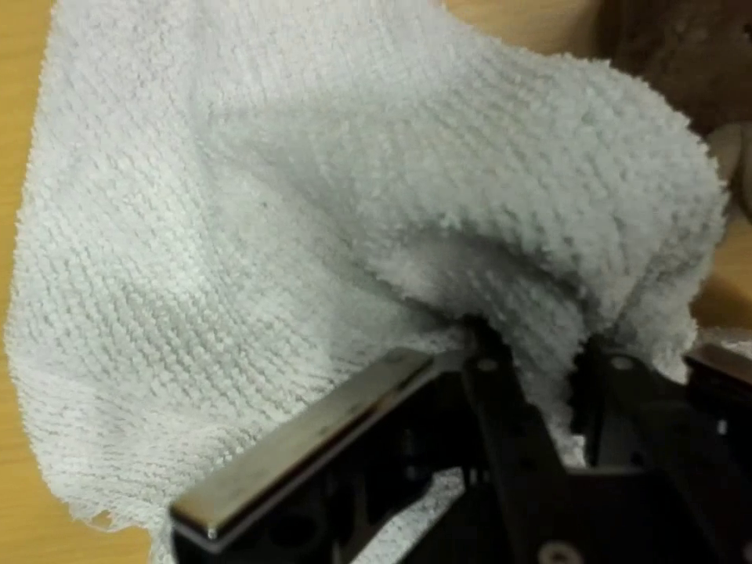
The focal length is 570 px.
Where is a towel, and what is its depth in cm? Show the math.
Pixel: (251, 214)
Edges: (12, 281), (701, 281)
Apparent size = 701 - 12 = 689 px
True size ≈ 19.6 cm
Distance = focal length · true size / apparent size = 570 · 19.6 / 689 = 16.2 cm
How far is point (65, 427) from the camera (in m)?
0.17
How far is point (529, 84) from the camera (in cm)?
14.3
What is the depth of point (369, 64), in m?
0.15
